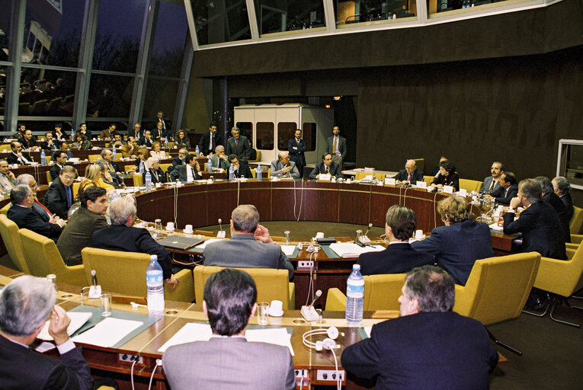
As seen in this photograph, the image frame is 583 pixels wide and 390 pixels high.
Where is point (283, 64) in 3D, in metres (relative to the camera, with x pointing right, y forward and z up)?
(-0.19, 10.88, 3.19)

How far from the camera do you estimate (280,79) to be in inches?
458

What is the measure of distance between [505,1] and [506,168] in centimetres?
294

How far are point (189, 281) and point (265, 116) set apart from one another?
9.07m

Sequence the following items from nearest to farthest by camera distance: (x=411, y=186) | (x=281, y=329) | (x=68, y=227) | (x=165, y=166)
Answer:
1. (x=281, y=329)
2. (x=68, y=227)
3. (x=411, y=186)
4. (x=165, y=166)

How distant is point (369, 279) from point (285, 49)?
909 centimetres

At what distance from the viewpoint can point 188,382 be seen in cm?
146

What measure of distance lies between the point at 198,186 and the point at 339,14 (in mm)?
5306

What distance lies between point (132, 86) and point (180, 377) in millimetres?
14821

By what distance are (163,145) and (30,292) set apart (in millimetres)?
12570

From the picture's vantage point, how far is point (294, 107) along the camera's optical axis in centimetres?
1155

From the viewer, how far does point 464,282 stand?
3.32 metres

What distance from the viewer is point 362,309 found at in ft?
7.88

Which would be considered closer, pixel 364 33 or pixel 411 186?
pixel 411 186

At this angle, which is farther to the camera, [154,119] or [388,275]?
[154,119]

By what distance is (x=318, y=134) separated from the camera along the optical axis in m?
12.0

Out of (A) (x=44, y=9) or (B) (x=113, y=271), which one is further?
(A) (x=44, y=9)

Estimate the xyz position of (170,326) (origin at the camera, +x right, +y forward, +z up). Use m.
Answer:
(-0.62, 2.27, -0.67)

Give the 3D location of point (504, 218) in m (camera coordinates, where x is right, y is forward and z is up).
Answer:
(2.13, 4.46, -0.24)

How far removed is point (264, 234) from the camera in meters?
3.57

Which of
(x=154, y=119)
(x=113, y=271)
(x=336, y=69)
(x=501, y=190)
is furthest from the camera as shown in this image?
(x=154, y=119)

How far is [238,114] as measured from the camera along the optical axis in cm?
1290

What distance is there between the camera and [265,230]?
3562 mm
